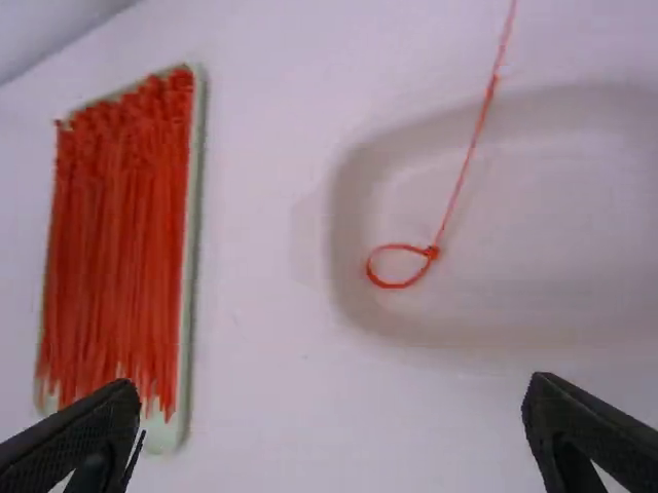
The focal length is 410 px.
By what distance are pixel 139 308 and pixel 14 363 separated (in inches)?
10.85

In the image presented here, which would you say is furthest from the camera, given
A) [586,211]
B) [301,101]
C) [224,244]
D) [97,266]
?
[97,266]

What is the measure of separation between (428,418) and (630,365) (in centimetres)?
11.1

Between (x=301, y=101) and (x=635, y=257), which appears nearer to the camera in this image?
(x=635, y=257)

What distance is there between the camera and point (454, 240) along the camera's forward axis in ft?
0.814

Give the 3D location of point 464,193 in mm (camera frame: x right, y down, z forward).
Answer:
(83, -36, 248)

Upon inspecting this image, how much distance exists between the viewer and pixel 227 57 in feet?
1.250

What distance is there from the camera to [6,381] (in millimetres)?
529

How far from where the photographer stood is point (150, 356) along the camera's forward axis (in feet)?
1.242

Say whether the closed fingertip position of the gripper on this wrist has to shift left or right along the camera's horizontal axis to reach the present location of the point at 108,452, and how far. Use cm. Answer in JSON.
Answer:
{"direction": "left", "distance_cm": 4.7}

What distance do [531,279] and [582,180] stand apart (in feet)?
0.197

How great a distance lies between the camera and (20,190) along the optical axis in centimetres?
57.8

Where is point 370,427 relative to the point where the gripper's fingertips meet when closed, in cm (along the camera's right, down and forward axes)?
(2.6, 8.2, 17.1)

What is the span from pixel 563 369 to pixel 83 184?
50.5 cm

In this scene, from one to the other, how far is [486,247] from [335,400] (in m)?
0.145

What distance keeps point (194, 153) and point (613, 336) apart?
347mm

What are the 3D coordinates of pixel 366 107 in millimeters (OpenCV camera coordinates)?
(27, -106, 295)

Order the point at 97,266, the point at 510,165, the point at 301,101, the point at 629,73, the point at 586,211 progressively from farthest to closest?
the point at 97,266 → the point at 301,101 → the point at 510,165 → the point at 586,211 → the point at 629,73

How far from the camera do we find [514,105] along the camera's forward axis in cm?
21.9

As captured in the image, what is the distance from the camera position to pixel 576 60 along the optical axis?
0.227 meters

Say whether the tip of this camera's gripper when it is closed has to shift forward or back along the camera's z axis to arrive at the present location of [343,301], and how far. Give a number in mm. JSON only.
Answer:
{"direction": "forward", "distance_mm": 152}

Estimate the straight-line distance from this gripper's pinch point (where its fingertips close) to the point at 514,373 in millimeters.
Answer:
169

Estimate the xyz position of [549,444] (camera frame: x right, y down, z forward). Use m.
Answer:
(0.047, 0.041, 0.085)

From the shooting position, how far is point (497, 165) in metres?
0.240

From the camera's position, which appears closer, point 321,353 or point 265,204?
point 321,353

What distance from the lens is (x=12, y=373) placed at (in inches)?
20.62

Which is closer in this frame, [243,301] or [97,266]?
[243,301]
